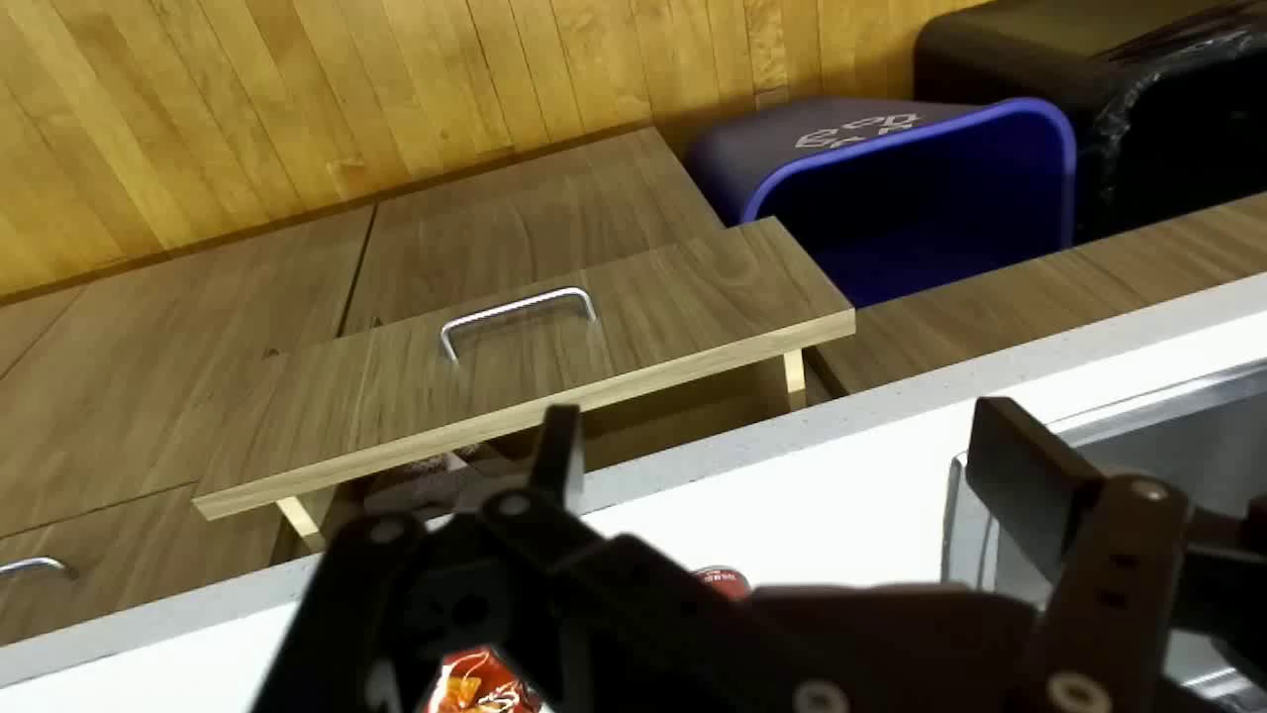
1. Let me know the length of the drawer at pixel column 715, row 303.
44.0 centimetres
2. Compute the norm of the vector from the drawer at pixel column 715, row 303 to the metal handle at pixel column 490, row 313.
16.2 centimetres
3. Guess how far the drawer at pixel column 715, row 303 is from the lens.
51.4 centimetres
